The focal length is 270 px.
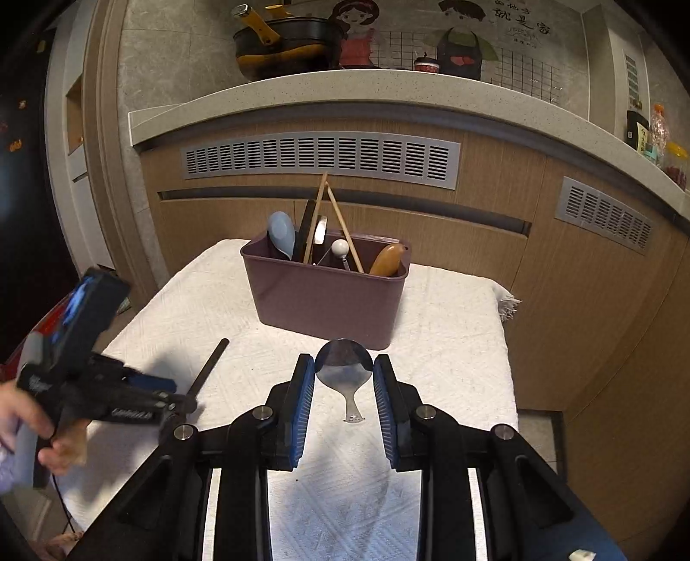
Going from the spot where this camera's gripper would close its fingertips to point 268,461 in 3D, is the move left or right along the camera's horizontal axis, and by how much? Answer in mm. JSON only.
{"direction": "left", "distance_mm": 23}

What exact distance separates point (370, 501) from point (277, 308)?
23.8 cm

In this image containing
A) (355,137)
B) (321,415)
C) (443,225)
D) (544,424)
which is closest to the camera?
(321,415)

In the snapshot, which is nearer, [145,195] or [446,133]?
[446,133]

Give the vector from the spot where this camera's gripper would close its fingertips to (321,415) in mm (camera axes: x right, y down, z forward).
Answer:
(-23, 84, 112)

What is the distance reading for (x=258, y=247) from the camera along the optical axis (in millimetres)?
318

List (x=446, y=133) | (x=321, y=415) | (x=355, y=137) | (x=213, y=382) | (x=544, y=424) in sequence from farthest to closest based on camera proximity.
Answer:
(x=544, y=424) → (x=355, y=137) → (x=446, y=133) → (x=213, y=382) → (x=321, y=415)

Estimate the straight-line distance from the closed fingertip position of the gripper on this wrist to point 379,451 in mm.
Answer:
138

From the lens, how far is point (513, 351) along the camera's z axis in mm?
520

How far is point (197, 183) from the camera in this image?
52.0cm

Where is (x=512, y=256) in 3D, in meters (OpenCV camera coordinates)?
(0.308, -0.065, 0.410)

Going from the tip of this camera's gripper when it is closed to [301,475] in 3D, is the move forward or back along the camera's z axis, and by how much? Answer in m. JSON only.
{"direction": "forward", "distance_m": 0.060}

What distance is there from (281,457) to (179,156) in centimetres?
68.1

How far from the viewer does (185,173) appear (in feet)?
1.680

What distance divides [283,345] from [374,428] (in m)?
0.148

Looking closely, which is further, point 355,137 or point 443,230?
point 443,230

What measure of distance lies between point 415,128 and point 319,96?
16.0cm

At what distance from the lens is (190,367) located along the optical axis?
0.910ft

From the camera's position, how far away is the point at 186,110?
1.277ft

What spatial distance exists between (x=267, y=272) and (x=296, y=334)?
9.1 centimetres

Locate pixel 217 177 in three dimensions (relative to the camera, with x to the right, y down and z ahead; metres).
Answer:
(-0.277, -0.254, 0.497)

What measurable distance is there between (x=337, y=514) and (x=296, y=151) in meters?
0.515

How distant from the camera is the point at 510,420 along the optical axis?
0.724ft

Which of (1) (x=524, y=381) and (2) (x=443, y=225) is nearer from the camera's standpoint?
(2) (x=443, y=225)

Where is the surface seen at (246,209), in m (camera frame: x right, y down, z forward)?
(-0.209, -0.180, 0.526)

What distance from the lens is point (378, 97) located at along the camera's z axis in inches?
12.39

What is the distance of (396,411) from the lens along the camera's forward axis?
0.083 meters
